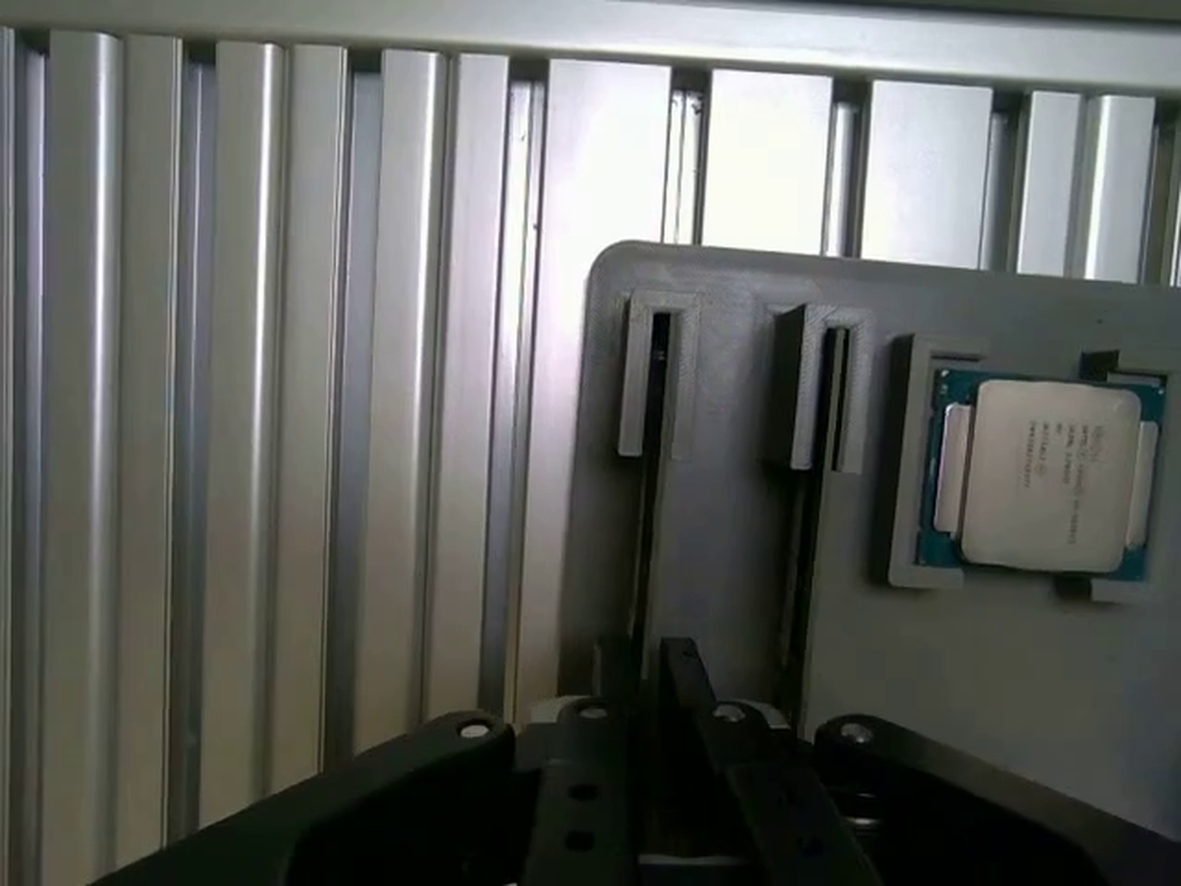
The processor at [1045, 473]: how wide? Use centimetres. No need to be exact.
Close to 5 centimetres.
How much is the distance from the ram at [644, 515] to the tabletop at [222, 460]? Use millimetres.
Close to 107 millimetres.
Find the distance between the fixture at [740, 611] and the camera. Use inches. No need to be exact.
Estimated at 7 inches.
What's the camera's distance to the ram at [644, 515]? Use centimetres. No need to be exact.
About 17 centimetres from the camera.
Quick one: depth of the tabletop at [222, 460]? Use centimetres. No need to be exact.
That's 18 centimetres.
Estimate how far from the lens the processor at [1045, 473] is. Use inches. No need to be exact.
Looks like 6 inches.
